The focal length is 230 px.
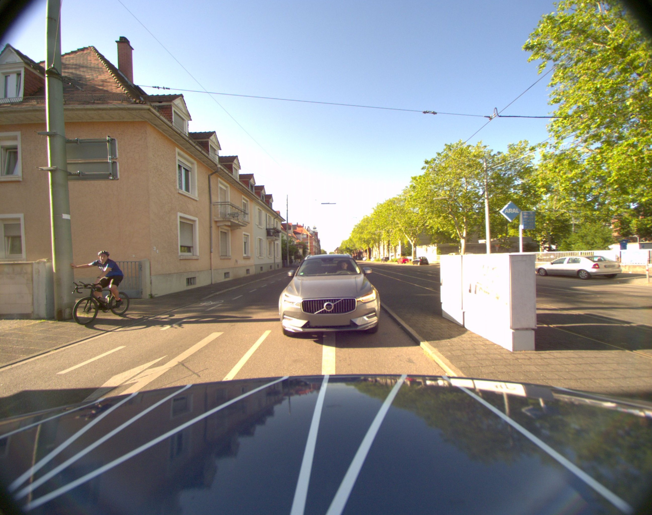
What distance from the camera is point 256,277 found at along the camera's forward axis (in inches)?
791

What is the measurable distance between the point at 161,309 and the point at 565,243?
35817 millimetres

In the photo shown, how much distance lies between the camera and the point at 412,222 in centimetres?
4016

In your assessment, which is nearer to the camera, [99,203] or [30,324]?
[30,324]

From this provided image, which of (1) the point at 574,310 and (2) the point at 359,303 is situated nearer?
(2) the point at 359,303

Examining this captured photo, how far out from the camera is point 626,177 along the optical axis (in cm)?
1341

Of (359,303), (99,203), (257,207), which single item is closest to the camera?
(359,303)

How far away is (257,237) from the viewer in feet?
76.6

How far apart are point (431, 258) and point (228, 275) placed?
4102cm

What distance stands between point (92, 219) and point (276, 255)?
2234 centimetres

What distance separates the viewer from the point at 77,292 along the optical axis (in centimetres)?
555

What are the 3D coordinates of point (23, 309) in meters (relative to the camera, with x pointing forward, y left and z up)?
(5.80, 7.70, -1.24)

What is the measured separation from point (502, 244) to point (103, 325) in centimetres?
5097

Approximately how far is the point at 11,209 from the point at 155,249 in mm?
5706

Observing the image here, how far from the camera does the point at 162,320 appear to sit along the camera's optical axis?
22.1 ft

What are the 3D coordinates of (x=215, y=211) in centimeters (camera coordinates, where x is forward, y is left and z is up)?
(1456, 712, 307)

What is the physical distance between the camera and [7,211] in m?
9.22

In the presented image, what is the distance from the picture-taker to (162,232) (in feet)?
33.0

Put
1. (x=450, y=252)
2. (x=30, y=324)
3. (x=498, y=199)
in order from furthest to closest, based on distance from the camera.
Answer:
(x=450, y=252) > (x=498, y=199) > (x=30, y=324)

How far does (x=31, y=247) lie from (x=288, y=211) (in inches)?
1217

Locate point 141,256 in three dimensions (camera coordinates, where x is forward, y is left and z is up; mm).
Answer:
(9265, 7526, 138)

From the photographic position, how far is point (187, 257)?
39.5 ft

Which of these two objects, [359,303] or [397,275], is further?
[397,275]
